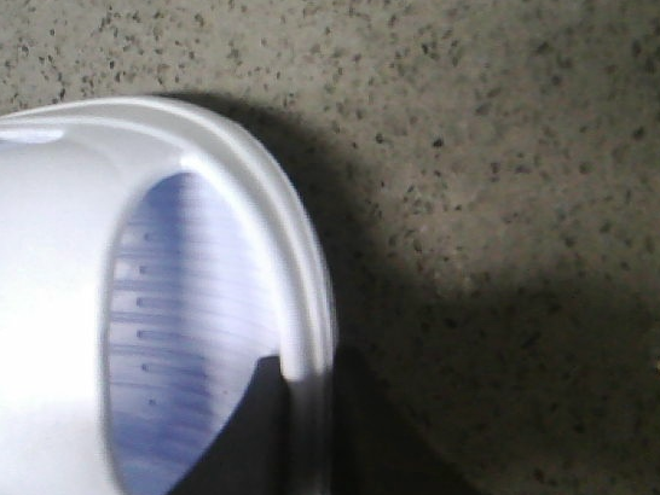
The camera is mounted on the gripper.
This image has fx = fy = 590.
Which sits closer to the camera, the surface at x=296, y=74 or the surface at x=23, y=472, in this frame?
A: the surface at x=296, y=74 B: the surface at x=23, y=472

B

What's the camera's distance to the surface at x=438, y=176?
A: 5.4 inches B: 2.6 inches C: 3.8 inches D: 7.7 inches

A

Depth reading at the surface at x=594, y=172?
A: 7.9 inches B: 4.9 inches

B

What is the distance between the camera and the surface at x=142, y=135?
A: 10.2 inches B: 2.6 inches C: 5.1 inches D: 20.3 inches

C

